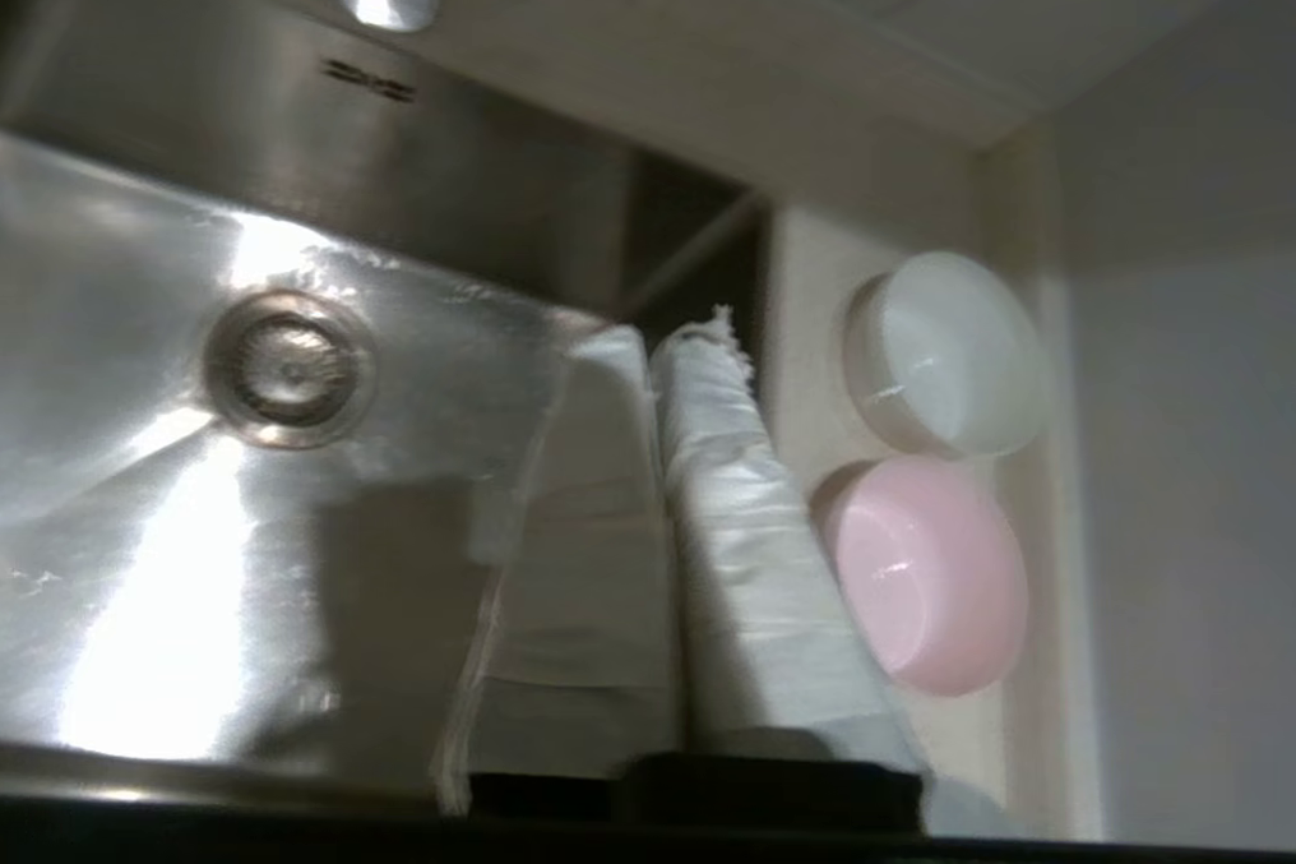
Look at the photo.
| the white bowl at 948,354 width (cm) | 12.1 |
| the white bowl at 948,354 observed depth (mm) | 473 |
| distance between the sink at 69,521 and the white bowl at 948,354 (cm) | 54.2 |
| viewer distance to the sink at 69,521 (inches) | 20.1 |
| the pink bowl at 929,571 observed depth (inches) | 17.8 |
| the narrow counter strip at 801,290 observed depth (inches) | 19.8 |
